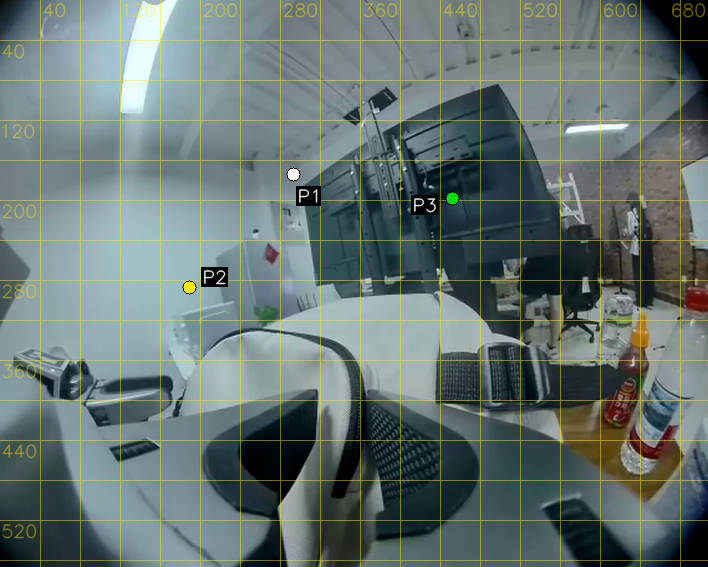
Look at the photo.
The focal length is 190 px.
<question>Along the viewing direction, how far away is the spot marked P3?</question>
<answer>Somewhere near 2.1 ft.</answer>
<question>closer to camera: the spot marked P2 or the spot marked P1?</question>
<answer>The spot marked P2, it seems.</answer>
